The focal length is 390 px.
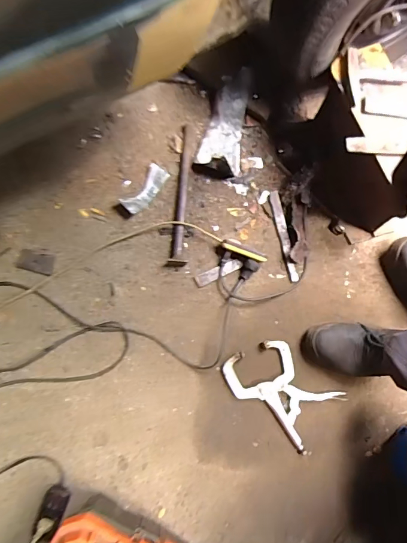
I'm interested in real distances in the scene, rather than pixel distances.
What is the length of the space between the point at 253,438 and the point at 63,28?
841 millimetres

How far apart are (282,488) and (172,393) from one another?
0.32m

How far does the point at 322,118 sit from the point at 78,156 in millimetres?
645

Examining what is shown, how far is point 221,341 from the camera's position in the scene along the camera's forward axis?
91.0cm

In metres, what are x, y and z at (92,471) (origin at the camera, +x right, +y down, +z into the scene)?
(-0.248, 0.446, 0.860)

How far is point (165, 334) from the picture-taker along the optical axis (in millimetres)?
919

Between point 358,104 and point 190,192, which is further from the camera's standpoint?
point 190,192

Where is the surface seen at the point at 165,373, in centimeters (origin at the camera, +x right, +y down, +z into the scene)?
(-8.9, 23.9, 90.1)

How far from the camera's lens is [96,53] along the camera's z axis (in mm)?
385

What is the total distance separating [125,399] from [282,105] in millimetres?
851

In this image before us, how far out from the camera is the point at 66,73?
39.1cm

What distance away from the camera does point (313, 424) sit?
89.3 cm

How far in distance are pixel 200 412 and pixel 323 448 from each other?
0.963 ft

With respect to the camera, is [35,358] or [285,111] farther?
[285,111]

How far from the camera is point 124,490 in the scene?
2.801 feet

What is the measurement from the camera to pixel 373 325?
3.082 ft

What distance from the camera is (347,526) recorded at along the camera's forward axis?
863 millimetres

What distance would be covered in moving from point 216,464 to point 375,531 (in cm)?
39.4

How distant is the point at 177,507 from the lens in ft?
2.79

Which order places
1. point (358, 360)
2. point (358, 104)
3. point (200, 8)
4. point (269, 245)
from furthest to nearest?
point (269, 245)
point (358, 360)
point (358, 104)
point (200, 8)

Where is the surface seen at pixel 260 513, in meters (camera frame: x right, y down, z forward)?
(0.126, 0.533, 0.851)

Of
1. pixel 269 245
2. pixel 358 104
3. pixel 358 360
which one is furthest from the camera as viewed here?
pixel 269 245

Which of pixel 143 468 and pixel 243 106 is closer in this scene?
pixel 143 468
